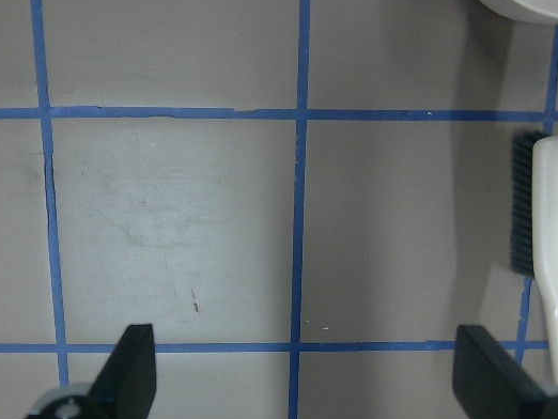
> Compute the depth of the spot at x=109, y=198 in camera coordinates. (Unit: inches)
18.8
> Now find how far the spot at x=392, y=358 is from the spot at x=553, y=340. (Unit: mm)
152
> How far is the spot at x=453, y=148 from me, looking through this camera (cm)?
49.1
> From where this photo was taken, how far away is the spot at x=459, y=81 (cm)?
47.9
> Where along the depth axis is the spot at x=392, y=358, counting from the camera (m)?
0.528
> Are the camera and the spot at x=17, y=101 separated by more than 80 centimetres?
no
